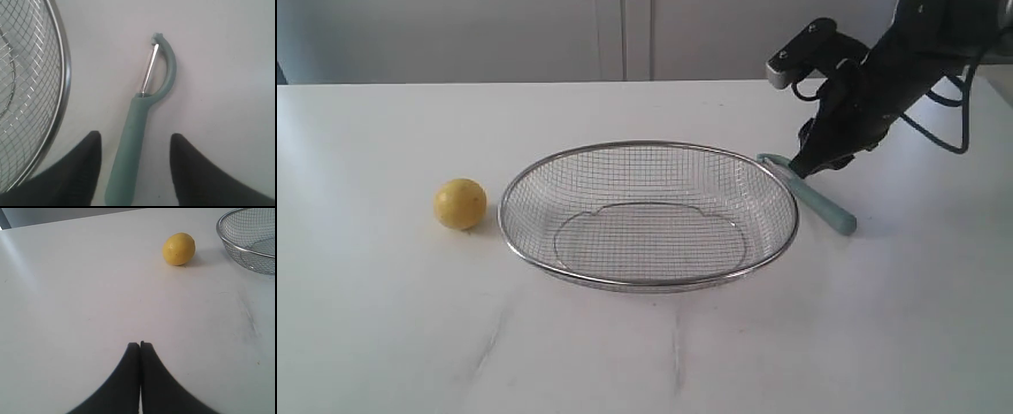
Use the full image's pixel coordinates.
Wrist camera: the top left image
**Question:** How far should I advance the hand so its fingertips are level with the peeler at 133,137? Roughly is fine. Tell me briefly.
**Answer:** The axial distance from the jaws to the peeler at 133,137 is 5 cm.

